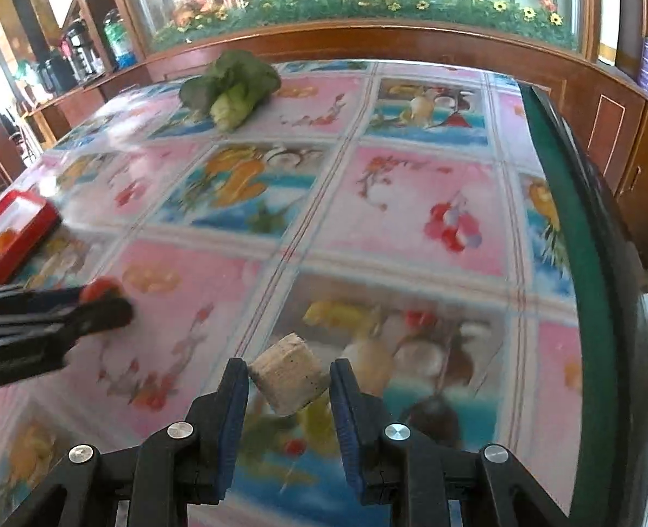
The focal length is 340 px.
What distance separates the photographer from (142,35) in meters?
1.068

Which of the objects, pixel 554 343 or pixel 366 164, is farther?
pixel 366 164

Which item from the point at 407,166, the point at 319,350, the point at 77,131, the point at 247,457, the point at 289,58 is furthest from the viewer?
the point at 289,58

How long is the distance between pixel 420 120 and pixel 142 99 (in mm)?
485

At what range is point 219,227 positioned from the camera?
0.753 feet

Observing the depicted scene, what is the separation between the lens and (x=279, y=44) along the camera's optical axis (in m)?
0.998

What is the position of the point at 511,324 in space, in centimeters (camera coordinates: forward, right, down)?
(15.7, 10.1, 3.1)

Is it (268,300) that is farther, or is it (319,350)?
(268,300)

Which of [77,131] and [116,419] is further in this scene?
[77,131]

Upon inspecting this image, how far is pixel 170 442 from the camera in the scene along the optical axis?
0.214 feet

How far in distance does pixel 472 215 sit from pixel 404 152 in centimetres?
9.0

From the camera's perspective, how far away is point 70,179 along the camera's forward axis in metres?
0.347

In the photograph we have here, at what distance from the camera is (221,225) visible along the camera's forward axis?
23.2 cm

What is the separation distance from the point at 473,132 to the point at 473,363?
23.9 cm

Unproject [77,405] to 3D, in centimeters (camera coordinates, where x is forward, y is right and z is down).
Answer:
(14.4, -14.3, 8.3)

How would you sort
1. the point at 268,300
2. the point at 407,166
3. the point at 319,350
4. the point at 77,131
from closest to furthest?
the point at 319,350 < the point at 268,300 < the point at 407,166 < the point at 77,131

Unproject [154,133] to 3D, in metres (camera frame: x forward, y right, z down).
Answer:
(0.379, -0.219, -0.176)

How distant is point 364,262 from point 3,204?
0.506 metres

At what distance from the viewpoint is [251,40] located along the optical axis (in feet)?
3.291

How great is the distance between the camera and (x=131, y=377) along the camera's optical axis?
157 millimetres

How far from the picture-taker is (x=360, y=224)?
21.7 cm

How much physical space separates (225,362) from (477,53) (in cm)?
113.4

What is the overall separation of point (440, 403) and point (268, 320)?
0.098 m
